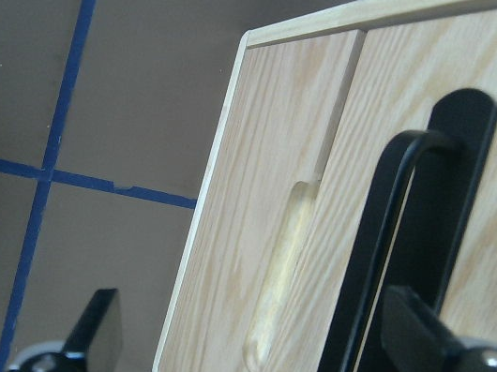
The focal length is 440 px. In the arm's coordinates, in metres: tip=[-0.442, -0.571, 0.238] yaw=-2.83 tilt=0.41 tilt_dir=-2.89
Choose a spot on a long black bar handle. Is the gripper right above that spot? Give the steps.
Long black bar handle: at (371, 279)
Going straight down, the gripper lands at: (125, 181)
Error right in the image ≈ 0.044 m
Error up in the image ≈ 0.005 m (as if seen from straight overhead; perspective puts the point's pixel below the landing spot)
Image right, in the arm's axes = (cos(yaw), sin(yaw)) = (cos(-2.83), sin(-2.83)) = (-0.952, -0.307)
Image up, in the arm's axes = (-sin(yaw), cos(yaw)) = (0.307, -0.952)
Move = error right × image right + error up × image up = 0.044 × (-0.952, -0.307) + 0.005 × (0.307, -0.952) = (-0.040, -0.018) m
Target = tip + move = (-0.442, -0.571) + (-0.040, -0.018) = (-0.482, -0.589) m
Distance to move = √((-0.040)² + (-0.018)²) = 0.044 m
Lined up (within 0.02 m)? 0.044 ≥ 0.02, so no
